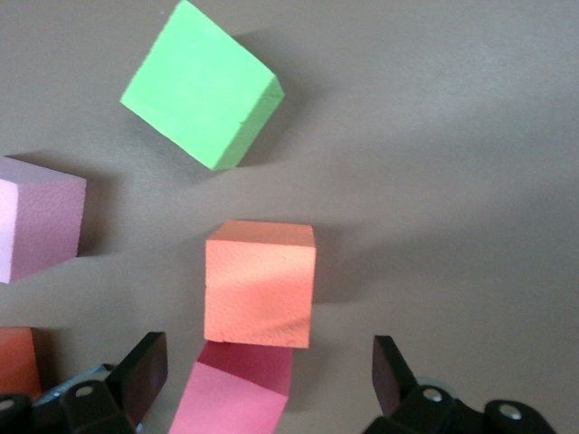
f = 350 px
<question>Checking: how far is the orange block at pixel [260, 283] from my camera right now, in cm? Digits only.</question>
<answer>19.3</answer>
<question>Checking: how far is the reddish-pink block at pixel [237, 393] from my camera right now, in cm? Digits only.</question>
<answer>20.8</answer>
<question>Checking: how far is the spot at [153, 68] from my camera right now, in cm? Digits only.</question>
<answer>17.7</answer>
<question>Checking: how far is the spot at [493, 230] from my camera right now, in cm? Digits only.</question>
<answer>24.3</answer>
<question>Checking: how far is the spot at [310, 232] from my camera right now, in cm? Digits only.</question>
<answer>22.4</answer>
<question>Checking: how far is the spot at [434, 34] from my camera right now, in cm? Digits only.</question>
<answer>22.4</answer>
